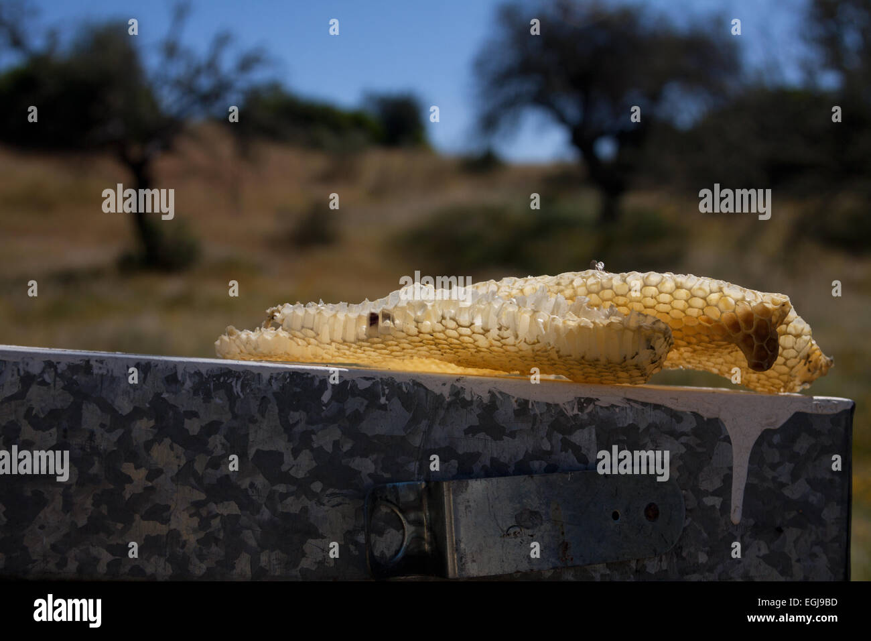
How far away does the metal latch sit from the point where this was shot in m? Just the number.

0.367

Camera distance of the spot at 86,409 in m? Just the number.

0.367

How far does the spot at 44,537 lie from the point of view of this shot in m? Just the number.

0.367

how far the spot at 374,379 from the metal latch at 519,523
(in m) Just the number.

0.068

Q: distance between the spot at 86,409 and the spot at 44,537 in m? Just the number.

0.045

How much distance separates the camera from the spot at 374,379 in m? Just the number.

0.369

